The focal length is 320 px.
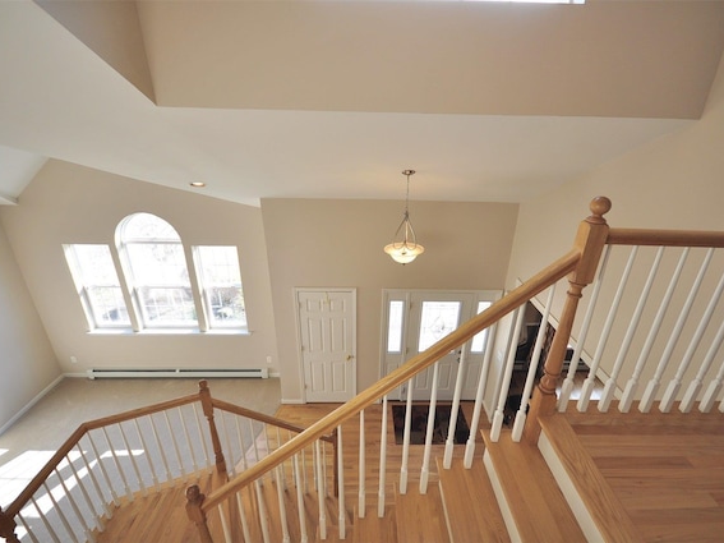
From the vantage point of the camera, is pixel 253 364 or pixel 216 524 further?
pixel 253 364

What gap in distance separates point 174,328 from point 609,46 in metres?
6.01

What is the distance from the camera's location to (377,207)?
3876mm

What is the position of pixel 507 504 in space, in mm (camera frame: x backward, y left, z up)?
(-1127, -530, -842)

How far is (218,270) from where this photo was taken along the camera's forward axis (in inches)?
196

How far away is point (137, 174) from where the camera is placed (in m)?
2.85

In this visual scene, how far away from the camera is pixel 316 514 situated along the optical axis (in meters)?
2.13

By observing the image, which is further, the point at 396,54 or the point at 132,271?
the point at 132,271

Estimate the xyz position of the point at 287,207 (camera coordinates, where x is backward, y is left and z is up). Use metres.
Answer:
(-3.86, 0.87, 0.76)

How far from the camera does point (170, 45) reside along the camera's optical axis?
140cm

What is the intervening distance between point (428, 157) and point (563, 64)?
0.86m

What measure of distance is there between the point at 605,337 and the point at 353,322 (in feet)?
11.2

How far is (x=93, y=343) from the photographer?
17.5 feet

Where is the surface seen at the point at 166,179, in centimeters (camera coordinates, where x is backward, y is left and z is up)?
(-301, 178, 84)

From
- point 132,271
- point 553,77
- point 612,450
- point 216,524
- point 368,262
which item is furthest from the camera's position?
point 132,271

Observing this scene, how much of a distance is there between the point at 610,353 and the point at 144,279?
592 centimetres

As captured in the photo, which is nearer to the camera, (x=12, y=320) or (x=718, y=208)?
(x=718, y=208)

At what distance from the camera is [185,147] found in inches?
77.7

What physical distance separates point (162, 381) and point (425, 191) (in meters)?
5.20

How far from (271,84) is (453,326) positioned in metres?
3.80

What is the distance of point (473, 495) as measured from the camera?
51.4 inches

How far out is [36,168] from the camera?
436cm

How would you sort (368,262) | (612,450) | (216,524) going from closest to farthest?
(612,450) < (216,524) < (368,262)
